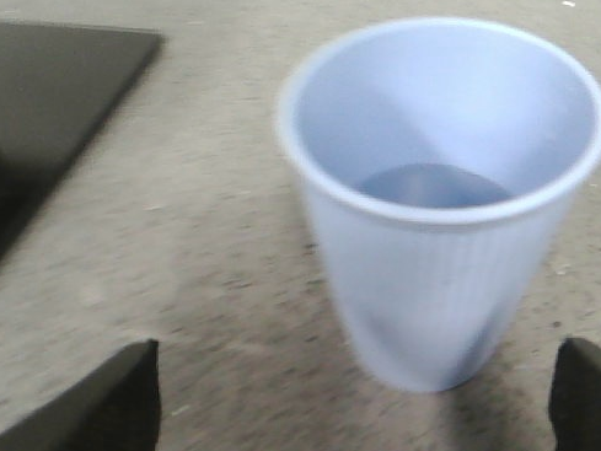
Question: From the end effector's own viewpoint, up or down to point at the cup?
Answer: up

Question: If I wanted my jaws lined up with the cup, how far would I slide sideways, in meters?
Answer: right: 0.027m

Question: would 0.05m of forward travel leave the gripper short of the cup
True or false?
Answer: true

